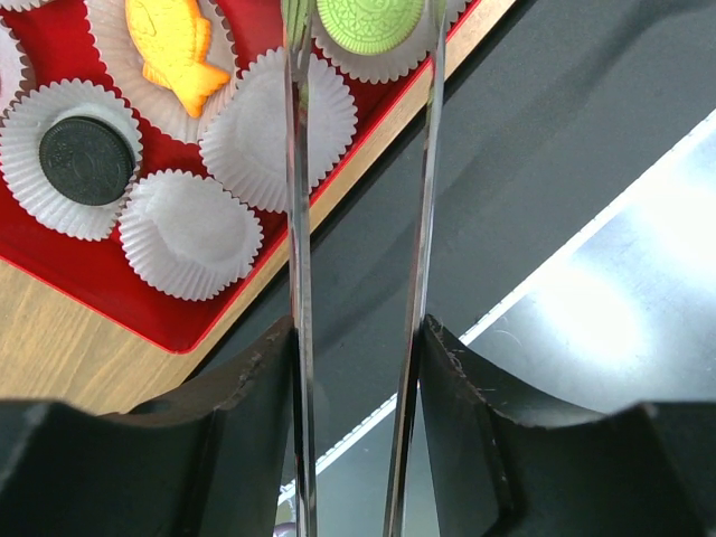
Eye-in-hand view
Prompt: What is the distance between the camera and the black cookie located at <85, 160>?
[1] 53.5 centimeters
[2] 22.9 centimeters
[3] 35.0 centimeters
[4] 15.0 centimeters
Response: 2

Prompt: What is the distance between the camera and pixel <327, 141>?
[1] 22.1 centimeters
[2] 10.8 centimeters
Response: 1

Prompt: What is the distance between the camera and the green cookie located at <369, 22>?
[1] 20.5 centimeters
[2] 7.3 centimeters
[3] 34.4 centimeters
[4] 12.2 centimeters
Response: 1

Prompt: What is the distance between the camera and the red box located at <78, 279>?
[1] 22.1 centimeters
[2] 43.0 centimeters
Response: 1

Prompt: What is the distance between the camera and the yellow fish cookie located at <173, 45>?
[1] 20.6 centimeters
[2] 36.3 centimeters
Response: 1

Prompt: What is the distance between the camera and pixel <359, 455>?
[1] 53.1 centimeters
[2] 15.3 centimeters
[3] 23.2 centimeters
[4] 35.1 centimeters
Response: 4

